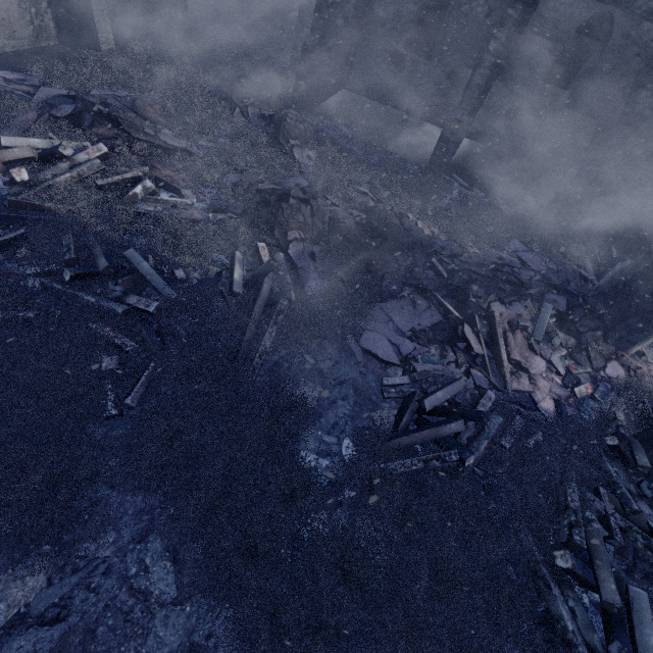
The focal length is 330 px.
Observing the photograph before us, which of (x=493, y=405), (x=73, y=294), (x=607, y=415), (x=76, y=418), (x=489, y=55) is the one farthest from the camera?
(x=489, y=55)

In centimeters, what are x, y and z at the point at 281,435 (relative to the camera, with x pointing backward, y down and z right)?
(-455, 151, -63)

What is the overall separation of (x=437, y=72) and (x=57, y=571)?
47.2 feet

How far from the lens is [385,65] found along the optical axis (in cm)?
1082

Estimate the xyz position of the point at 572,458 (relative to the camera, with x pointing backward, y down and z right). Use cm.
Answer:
(-566, 229, 427)

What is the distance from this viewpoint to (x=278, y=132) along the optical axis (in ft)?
31.6

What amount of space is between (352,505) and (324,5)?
41.8ft

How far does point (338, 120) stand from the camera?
1197 centimetres

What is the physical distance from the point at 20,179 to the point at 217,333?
456cm

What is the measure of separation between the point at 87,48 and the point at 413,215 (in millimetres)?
11388

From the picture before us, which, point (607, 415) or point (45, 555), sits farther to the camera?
point (607, 415)

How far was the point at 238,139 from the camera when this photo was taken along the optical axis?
9.46m

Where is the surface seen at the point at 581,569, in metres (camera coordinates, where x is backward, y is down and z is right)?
(-4.35, 3.24, 3.39)

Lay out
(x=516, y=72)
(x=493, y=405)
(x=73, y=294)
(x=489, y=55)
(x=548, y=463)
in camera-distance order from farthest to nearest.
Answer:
(x=516, y=72) → (x=489, y=55) → (x=493, y=405) → (x=548, y=463) → (x=73, y=294)

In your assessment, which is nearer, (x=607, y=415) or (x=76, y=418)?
(x=76, y=418)

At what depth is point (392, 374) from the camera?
19.6 ft

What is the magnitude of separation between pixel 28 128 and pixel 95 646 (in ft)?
30.4

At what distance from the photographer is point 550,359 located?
744 centimetres

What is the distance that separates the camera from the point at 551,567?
4547 mm

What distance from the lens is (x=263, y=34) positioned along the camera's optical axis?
17062 millimetres

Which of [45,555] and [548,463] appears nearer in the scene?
[45,555]

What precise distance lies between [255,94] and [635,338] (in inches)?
505

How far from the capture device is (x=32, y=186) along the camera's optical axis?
20.0ft
